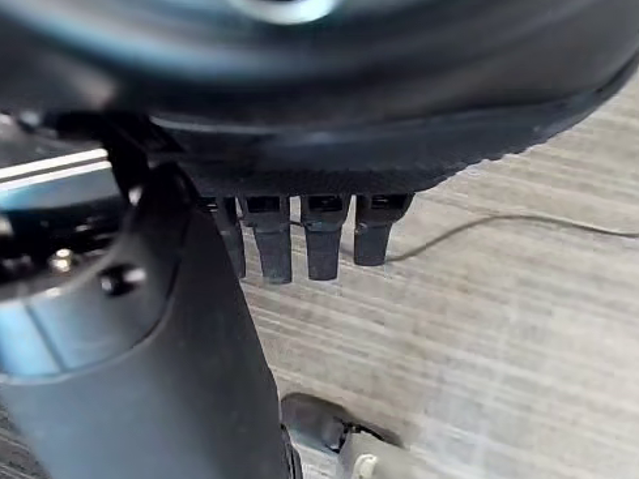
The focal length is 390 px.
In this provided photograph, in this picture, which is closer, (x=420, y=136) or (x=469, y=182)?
(x=420, y=136)

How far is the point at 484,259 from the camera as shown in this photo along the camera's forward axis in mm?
625

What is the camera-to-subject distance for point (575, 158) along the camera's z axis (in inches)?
26.27

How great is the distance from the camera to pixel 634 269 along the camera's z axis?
2.000ft

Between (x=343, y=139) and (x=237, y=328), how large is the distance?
0.127 feet

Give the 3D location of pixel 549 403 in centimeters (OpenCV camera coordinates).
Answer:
(31.7, 22.9, 56.1)

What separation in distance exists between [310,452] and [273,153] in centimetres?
64.3

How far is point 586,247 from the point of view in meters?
0.62

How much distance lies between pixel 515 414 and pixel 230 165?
2.037ft

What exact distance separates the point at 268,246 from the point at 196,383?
0.362ft

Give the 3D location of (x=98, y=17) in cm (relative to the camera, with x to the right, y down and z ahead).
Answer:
(-2.4, -2.4, 4.2)

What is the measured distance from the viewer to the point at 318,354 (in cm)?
60.4

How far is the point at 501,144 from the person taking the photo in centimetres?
7.0

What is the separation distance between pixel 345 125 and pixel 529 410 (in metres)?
0.63

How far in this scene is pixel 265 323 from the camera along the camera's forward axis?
620 millimetres

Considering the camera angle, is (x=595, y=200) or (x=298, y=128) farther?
(x=595, y=200)

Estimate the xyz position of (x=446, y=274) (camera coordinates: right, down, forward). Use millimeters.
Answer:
(195, 55, 622)

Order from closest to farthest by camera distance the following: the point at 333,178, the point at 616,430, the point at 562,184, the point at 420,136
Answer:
the point at 420,136, the point at 333,178, the point at 616,430, the point at 562,184

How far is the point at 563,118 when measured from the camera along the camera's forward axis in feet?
0.22

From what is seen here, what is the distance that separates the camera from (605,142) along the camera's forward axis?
0.67 meters

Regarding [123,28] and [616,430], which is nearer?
[123,28]

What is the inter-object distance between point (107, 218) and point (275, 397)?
0.184 ft

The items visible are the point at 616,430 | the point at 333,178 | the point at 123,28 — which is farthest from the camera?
the point at 616,430
